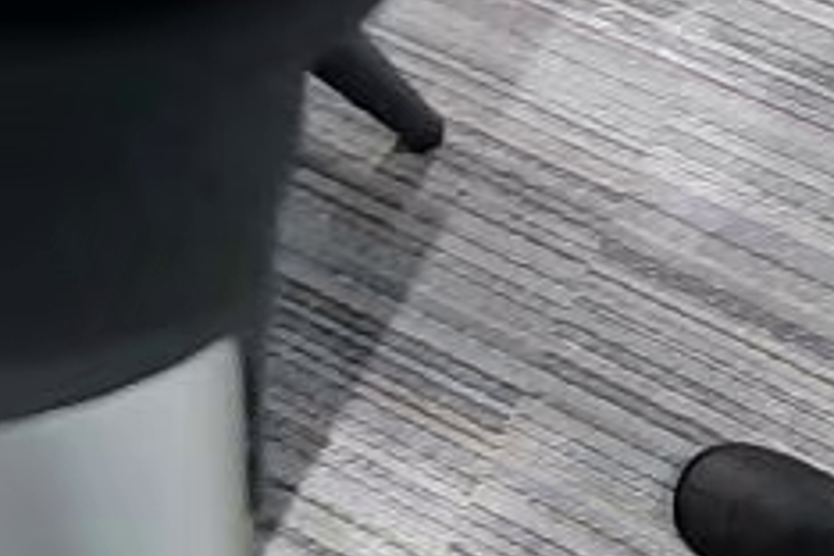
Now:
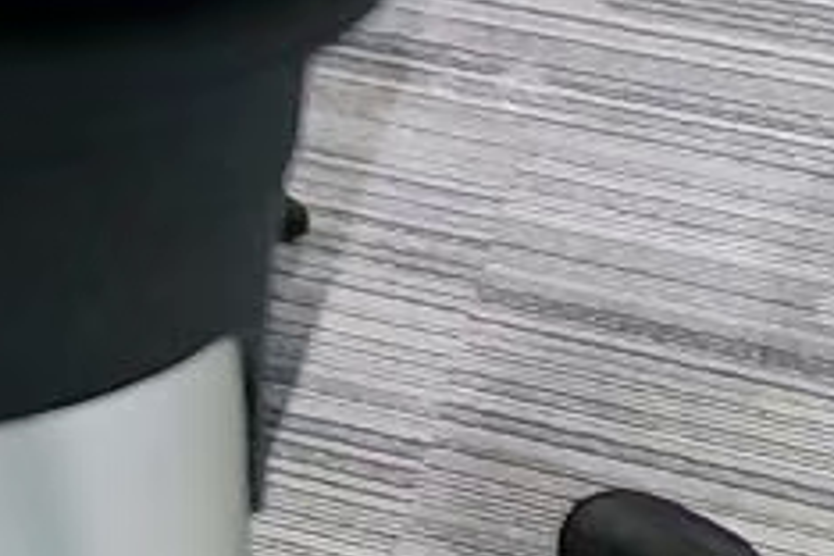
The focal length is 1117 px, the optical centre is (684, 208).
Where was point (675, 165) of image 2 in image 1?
[831, 154]
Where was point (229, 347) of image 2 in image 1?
on the gripper
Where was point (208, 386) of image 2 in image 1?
on the gripper
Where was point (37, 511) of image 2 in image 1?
on the gripper
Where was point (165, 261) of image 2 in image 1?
on the gripper
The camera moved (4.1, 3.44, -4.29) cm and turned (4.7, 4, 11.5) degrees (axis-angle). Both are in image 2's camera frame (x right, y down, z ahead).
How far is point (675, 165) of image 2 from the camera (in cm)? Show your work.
Match in image 1: (831, 154)
Lens distortion: small
Corrected for the turn = (831, 154) rotated by (-4.7, -4, -11.5) degrees = (748, 225)
Disparity in x = 748 − 675 = 73 px
Pixels from centre = 748 − 684 = 64 px
Depth = (focal length × move right − pixels from centre × move ahead) / disparity = (1117 × 4.1 − 64 × (-4.29)) / 73 = (4579.7 − (-274.56)) / 73 = 4854.26 / 73 = 66.5 cm
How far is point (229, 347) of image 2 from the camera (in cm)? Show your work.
Match in image 1: it moves with the camera, so can't triangulate
Depth by eye ≈ 8.5 cm
